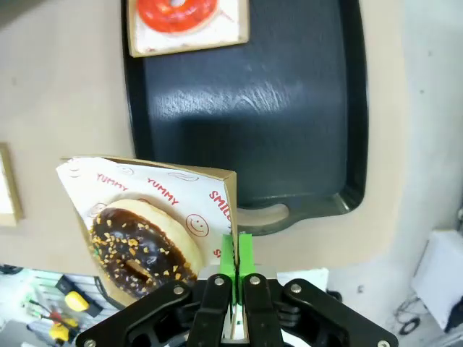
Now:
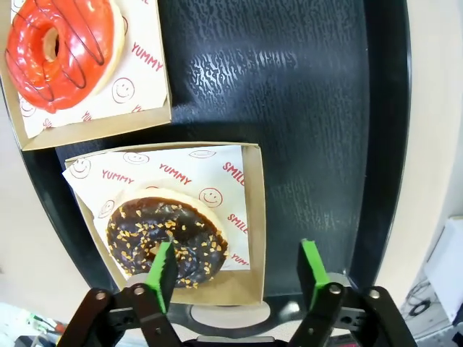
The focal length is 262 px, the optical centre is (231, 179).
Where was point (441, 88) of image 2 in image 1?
[386, 48]
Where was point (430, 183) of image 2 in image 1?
[391, 109]
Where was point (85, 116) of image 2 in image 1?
[180, 43]
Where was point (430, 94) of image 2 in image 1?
[380, 51]
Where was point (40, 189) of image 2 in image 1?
[127, 92]
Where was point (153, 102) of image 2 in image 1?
[226, 38]
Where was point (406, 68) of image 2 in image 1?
[359, 28]
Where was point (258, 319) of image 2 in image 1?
[279, 219]
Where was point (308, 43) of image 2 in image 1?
[308, 19]
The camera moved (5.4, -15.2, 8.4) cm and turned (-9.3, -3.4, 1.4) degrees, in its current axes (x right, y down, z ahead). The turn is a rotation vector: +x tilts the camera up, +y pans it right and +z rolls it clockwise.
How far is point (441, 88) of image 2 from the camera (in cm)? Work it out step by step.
Same point in image 1: (386, 48)
Lens distortion: too large to triangulate
Estimated depth ≈ 14.9 cm
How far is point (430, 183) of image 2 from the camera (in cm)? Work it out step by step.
Same point in image 1: (391, 109)
Lens distortion: too large to triangulate
Estimated depth ≈ 18.8 cm
